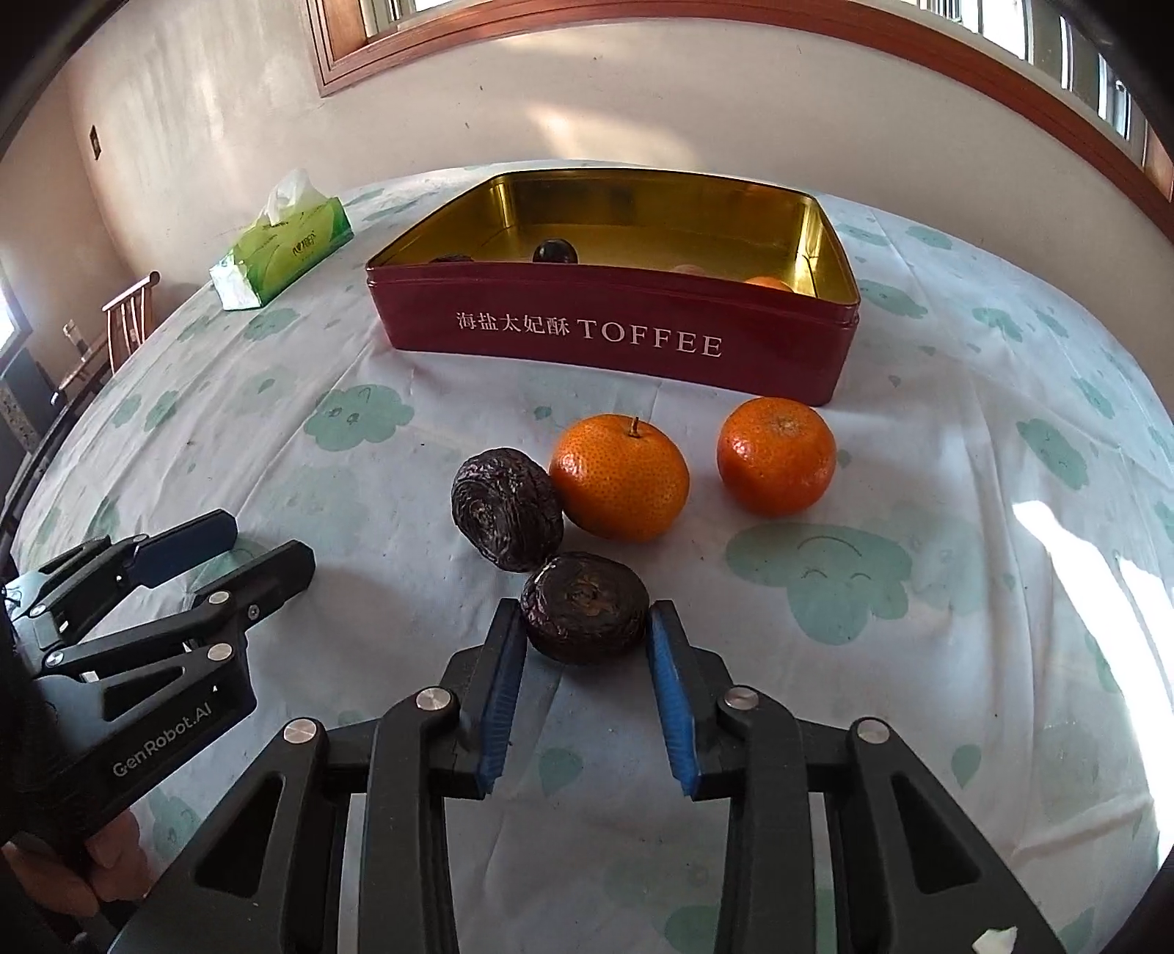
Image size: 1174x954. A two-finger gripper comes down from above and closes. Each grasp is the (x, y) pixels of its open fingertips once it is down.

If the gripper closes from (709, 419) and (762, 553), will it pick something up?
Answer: Yes

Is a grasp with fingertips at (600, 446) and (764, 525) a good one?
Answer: No

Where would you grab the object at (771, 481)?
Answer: [[688, 441], [850, 508]]

